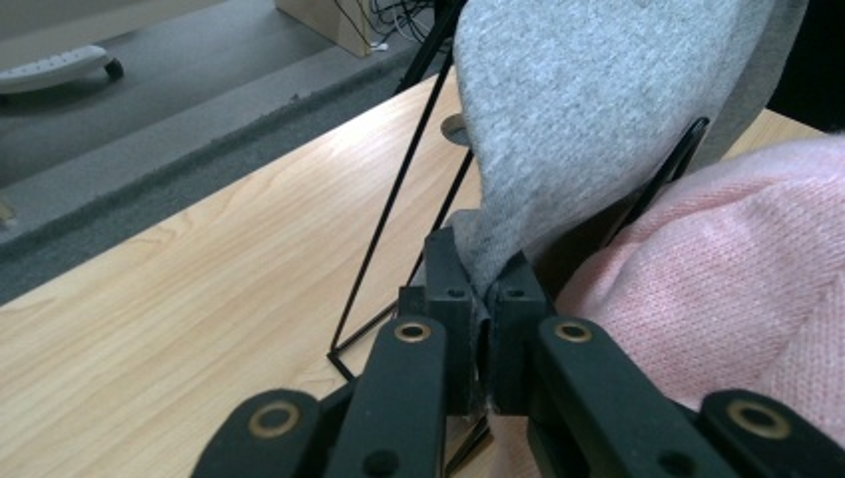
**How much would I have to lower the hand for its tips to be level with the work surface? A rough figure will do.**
16 centimetres

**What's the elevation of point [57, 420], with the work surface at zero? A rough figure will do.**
0 centimetres

